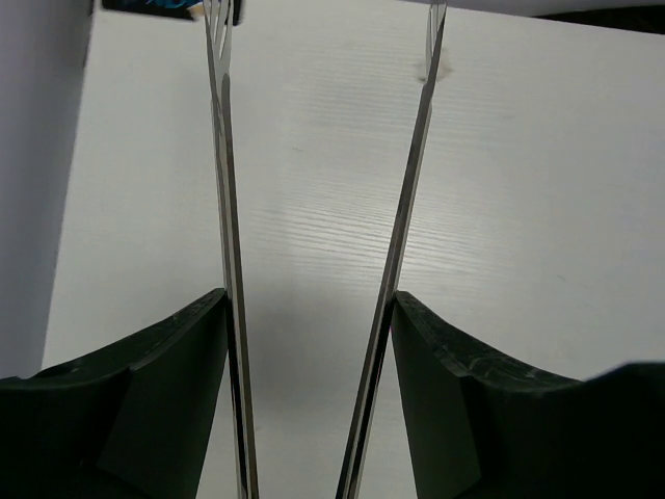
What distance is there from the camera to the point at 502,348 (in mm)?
311

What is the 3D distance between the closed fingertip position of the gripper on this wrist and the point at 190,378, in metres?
0.06

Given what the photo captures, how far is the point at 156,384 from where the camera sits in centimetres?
8.6

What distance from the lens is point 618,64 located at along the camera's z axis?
32.2cm

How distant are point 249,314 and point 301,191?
102mm

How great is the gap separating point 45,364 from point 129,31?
26.7 centimetres

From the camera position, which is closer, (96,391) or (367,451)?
(96,391)

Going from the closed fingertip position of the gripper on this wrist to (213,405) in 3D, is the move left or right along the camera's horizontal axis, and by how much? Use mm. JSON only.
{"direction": "left", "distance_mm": 30}

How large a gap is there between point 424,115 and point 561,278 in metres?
0.17

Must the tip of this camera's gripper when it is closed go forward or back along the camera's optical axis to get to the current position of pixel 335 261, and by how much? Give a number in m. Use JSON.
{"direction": "forward", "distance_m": 0.163}

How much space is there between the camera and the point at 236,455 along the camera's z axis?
306mm

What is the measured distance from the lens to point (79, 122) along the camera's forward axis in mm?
317

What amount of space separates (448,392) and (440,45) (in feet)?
1.04

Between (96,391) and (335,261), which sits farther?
(335,261)

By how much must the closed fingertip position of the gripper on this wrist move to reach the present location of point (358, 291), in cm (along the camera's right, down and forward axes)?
(3.1, 1.2, 16.2)

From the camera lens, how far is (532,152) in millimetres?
318

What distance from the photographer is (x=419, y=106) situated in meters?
0.32

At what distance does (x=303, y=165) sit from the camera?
1.035 ft

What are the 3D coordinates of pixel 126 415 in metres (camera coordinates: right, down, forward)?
(-0.036, 0.029, 0.073)

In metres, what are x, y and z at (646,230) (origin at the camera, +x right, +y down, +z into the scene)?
(0.252, -0.018, 0.316)

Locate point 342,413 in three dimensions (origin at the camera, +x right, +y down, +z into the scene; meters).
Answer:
(0.013, 0.121, 0.308)

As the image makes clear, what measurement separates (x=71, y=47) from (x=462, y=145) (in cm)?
31.9

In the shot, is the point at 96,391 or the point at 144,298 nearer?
the point at 96,391

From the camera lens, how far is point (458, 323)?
31.1 centimetres

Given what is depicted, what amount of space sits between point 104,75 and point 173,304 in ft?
0.62
